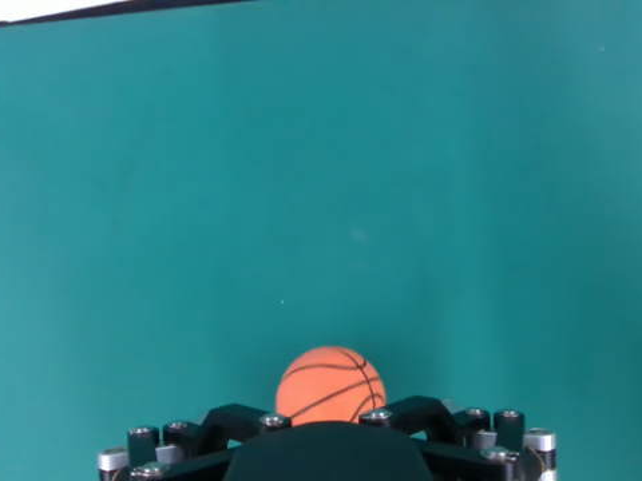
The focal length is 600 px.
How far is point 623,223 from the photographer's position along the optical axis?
374 millimetres

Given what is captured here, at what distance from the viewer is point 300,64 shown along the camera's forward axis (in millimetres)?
387

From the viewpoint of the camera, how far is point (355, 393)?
0.317 meters

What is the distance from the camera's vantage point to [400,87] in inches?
15.11

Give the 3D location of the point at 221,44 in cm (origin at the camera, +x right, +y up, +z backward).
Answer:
(-6.3, 12.5, -38.9)

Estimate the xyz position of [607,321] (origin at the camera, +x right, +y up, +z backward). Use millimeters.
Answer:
(177, -50, -370)

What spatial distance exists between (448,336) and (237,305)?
13.3cm

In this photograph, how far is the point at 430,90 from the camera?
0.383 m

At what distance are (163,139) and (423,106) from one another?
166 millimetres

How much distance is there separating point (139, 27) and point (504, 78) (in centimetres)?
23.5

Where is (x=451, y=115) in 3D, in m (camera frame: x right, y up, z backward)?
(0.082, 0.079, -0.382)

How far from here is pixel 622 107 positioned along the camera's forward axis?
1.243 feet

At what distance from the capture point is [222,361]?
14.75 inches

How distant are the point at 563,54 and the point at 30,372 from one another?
388 mm

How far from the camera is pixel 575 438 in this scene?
14.39 inches

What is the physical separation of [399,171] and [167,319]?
172 mm

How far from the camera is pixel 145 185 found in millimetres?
384

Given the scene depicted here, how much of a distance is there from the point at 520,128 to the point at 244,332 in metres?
0.215
